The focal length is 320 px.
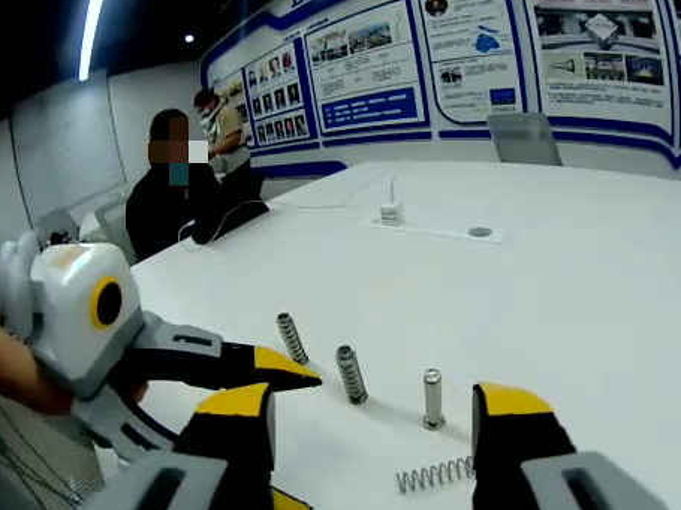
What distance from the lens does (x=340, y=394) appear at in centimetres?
25.6

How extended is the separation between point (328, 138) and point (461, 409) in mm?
3019

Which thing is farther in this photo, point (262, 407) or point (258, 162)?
point (258, 162)

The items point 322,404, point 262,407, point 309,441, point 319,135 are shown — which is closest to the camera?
point 262,407

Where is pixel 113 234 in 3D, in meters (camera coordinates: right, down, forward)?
(-0.984, -0.074, 1.092)

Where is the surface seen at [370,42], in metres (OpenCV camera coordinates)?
(0.200, -1.725, 2.130)

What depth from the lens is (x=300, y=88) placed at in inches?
112.73

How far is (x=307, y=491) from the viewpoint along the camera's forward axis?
0.173m

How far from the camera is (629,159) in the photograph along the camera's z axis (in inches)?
50.24

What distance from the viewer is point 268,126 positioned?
3.466 m

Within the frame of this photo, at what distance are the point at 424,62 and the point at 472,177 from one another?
1.672m

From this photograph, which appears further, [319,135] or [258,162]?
[258,162]

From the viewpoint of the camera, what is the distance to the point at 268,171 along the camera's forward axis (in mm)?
3880

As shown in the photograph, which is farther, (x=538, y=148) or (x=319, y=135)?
(x=319, y=135)

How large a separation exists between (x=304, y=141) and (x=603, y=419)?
336.8 cm

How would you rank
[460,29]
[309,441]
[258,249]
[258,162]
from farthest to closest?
[258,162]
[460,29]
[258,249]
[309,441]

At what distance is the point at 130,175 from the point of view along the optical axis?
374.0 centimetres

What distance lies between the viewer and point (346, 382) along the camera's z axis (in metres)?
0.236

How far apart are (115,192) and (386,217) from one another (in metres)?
4.598

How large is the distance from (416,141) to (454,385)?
2390 mm

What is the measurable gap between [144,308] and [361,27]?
2604mm

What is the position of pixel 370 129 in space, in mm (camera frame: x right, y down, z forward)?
(245, -1093, 2575)

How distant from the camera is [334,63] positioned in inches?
96.75
